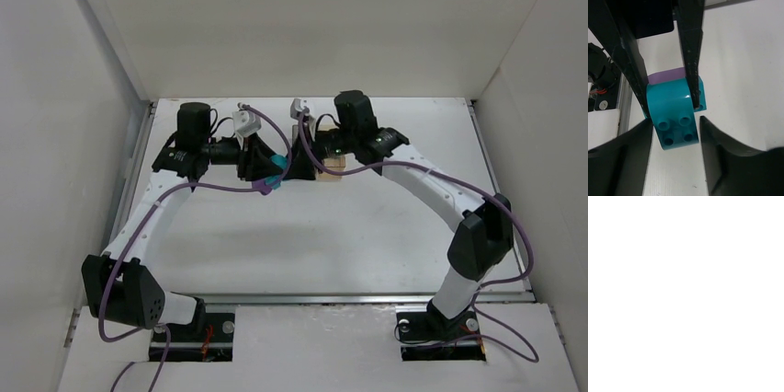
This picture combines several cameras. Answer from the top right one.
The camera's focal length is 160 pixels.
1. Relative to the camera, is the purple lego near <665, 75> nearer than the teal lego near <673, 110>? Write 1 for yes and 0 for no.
0
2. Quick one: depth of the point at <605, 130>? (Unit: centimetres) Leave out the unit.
45.6
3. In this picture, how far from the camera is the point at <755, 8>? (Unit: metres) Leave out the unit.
0.518
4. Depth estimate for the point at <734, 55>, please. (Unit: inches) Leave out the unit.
18.3
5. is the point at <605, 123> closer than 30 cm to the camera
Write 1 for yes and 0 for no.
0
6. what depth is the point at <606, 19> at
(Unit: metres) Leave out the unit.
0.092
